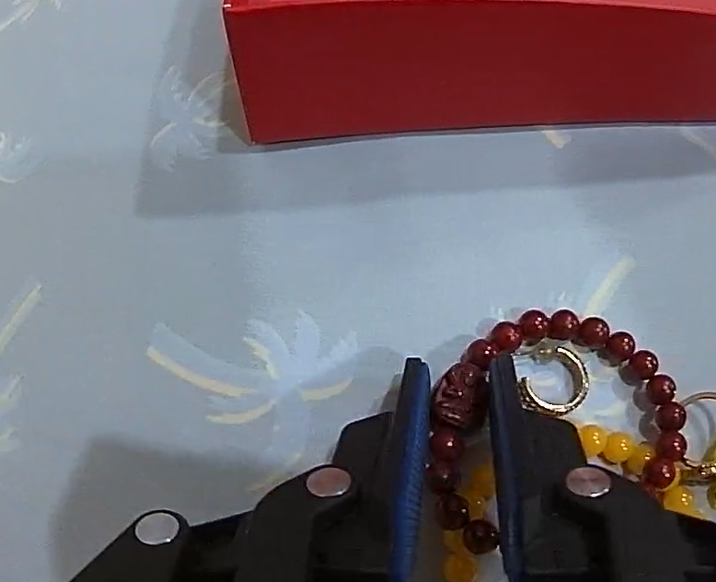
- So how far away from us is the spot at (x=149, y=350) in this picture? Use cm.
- 13.5 cm
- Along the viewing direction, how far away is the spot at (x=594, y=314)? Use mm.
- 137 mm
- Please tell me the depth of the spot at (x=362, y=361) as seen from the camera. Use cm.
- 13.4 cm
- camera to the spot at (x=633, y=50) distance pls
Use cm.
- 13.1 cm
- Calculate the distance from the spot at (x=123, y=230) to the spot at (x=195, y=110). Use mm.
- 46 mm
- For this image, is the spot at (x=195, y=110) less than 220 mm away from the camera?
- Yes
